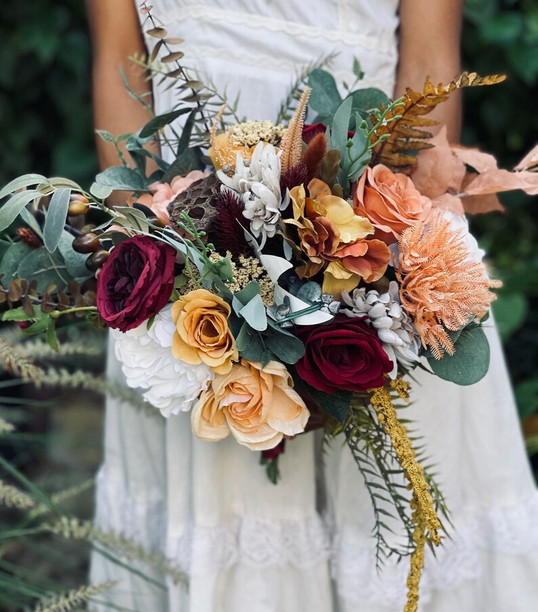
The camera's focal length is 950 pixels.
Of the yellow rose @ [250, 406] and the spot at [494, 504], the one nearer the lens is the yellow rose @ [250, 406].
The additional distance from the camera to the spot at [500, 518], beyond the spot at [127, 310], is 315 millimeters.
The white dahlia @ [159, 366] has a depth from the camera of 940 millimeters.
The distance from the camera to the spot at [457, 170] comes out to 1031 millimeters.
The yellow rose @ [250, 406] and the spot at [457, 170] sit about 347 millimeters from each other.
